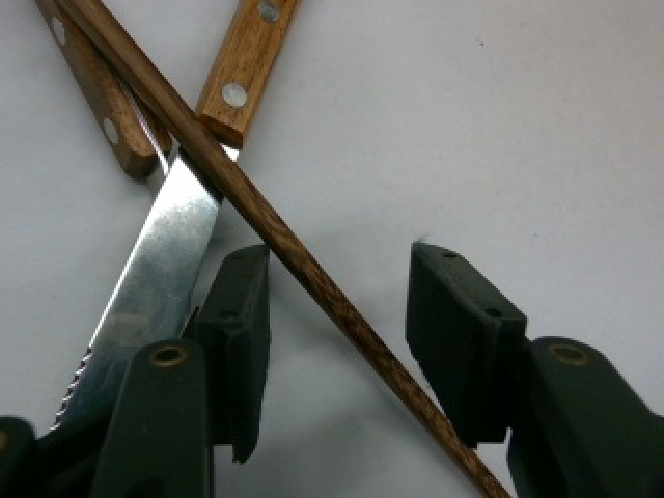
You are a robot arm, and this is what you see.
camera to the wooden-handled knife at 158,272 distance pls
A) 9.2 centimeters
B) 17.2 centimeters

A)

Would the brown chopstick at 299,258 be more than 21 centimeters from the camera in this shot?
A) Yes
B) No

B)

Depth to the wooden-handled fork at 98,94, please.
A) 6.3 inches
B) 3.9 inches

B)

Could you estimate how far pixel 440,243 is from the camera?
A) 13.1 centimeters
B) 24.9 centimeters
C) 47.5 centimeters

A)

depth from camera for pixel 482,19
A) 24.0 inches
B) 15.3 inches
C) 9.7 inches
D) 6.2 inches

D)

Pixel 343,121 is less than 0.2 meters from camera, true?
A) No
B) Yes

B)

